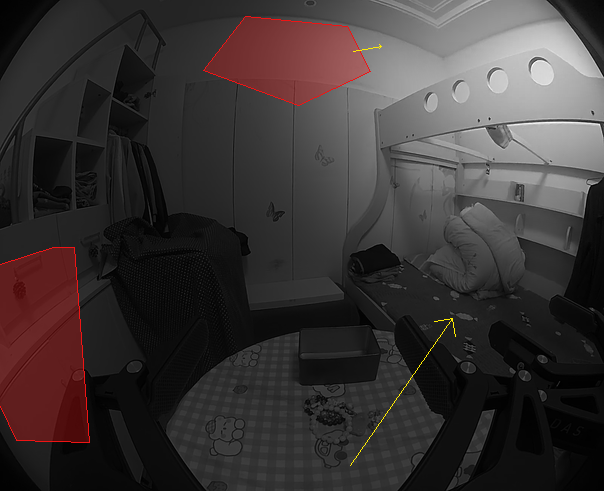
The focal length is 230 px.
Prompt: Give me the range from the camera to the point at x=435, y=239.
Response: Close to 6 feet.

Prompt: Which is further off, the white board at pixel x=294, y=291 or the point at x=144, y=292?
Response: the white board at pixel x=294, y=291

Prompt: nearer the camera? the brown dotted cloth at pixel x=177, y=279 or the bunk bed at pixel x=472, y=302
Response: That would be the brown dotted cloth.

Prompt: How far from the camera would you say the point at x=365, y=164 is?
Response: Looks like 5 feet.

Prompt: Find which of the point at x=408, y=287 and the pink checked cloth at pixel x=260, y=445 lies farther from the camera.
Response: It's the point at x=408, y=287.

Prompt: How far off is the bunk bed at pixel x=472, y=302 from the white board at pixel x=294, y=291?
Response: Somewhere around 4 feet.

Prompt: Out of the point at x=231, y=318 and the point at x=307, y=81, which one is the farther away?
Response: The point at x=307, y=81.

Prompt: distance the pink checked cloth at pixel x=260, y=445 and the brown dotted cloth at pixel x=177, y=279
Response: 2 feet

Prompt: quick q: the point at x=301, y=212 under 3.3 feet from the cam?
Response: No

